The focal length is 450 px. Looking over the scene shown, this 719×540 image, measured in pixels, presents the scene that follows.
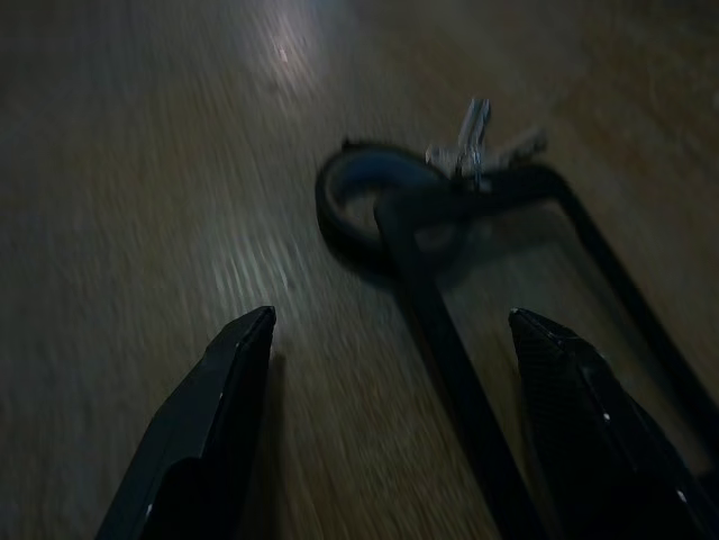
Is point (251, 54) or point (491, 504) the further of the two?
point (251, 54)

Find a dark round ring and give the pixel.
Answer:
[365,197]

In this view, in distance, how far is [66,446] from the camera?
0.098 m

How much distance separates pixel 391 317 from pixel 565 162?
0.328ft

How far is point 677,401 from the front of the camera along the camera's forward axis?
0.121m

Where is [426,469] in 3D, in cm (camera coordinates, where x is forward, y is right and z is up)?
(10.5, 1.6, -4.7)

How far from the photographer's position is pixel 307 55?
193 mm

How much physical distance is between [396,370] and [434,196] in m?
0.048

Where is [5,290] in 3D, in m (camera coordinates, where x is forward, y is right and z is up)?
(0.118, -0.094, -0.006)

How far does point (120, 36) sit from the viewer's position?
18.9cm

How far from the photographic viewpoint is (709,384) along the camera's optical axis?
0.124 m

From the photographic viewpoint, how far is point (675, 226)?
0.519ft

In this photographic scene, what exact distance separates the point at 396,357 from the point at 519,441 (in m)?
0.037

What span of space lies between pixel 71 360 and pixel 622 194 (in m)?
0.185

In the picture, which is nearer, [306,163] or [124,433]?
[124,433]

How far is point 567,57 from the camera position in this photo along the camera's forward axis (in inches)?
8.42

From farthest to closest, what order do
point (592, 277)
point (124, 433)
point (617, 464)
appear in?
point (592, 277) > point (124, 433) > point (617, 464)

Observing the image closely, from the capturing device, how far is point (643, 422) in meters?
0.070
